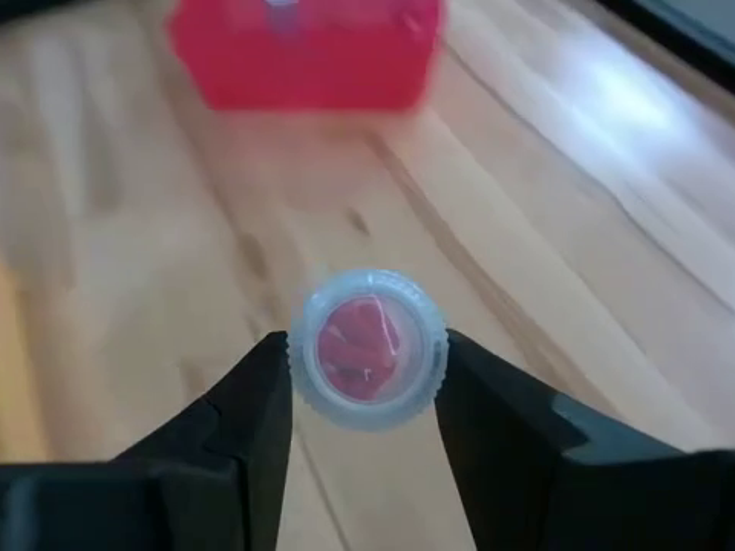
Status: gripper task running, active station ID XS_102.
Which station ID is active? The active station ID is XS_102.
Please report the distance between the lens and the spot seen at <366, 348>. 95 mm
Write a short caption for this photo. A black gripper holds a small translucent-rimmed container above a pale wooden surface.
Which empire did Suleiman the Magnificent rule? The Ottoman Empire
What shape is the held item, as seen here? It looks round, with a ridged rim.
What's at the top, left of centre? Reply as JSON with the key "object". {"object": "blurry red box-like object"}
